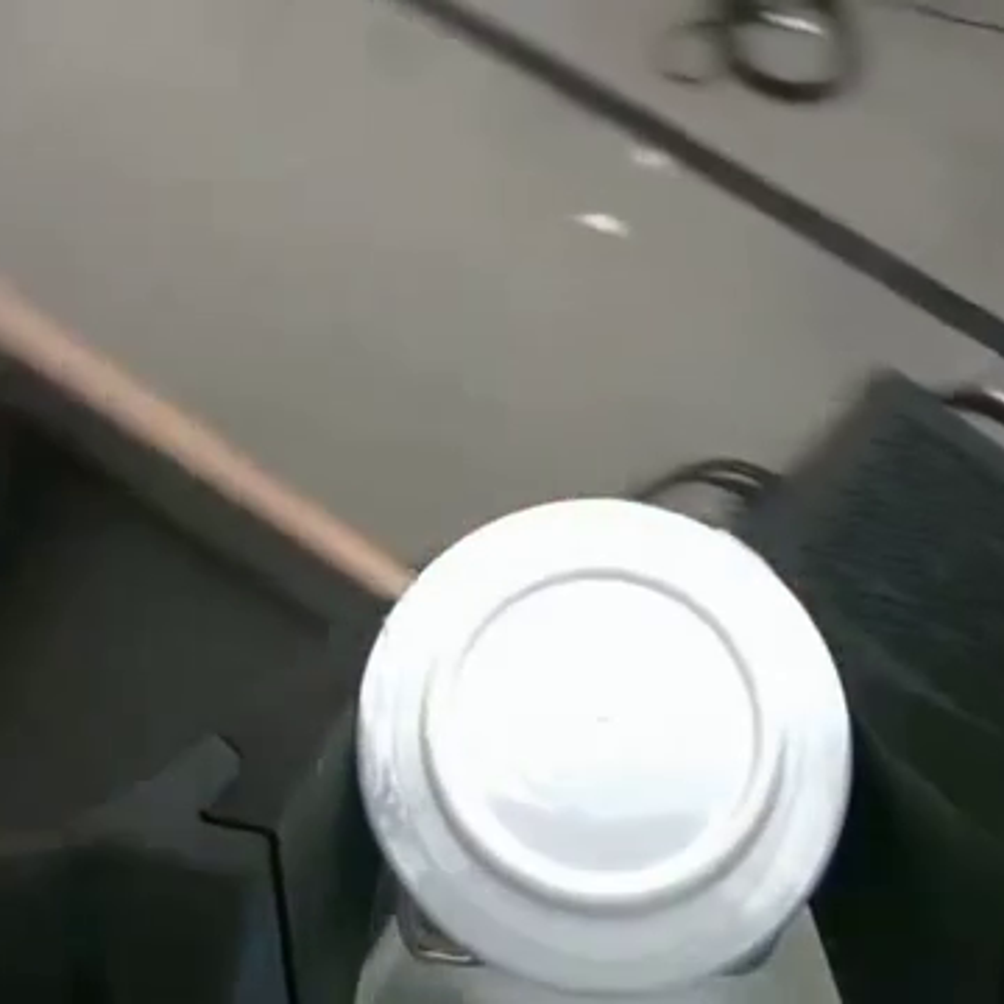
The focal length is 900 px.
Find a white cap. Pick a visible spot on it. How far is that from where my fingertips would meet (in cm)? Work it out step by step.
Where the fingertips would meet: pixel (599, 660), depth ≈ 10.9 cm
White cap: pixel (603, 712), depth ≈ 7.9 cm
Forward = object depth − fingertip depth = 7.9 − 10.9 = -3.0 cm
Right of the fingertips ≈ -0.2 cm
Down from the fingertips ≈ -0.1 cm
Distance = √(forward² + right² + down²) = √((-3.0)² + (-0.2)² + (-0.1)²) = 3.0 cm
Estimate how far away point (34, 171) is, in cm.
138.9
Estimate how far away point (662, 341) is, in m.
1.41
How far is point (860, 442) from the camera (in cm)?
71.6
